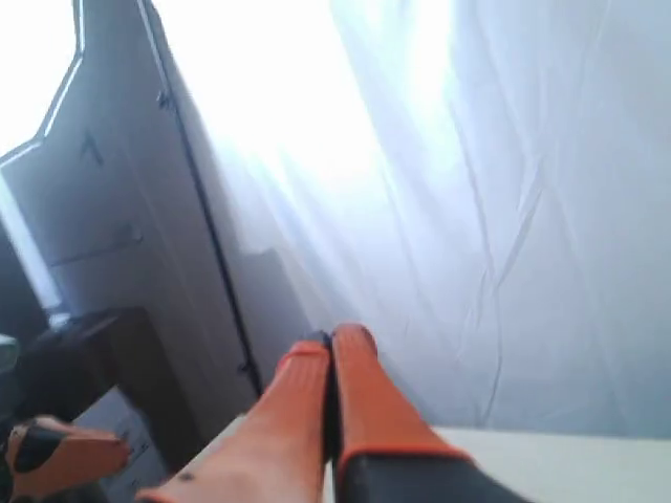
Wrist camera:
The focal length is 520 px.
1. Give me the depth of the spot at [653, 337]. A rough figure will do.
804 mm
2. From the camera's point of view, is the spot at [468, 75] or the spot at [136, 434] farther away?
The spot at [136, 434]
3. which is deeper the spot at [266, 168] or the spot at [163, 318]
The spot at [163, 318]
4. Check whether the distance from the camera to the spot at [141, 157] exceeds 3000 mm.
No
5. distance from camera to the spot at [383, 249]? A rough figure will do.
1048 mm
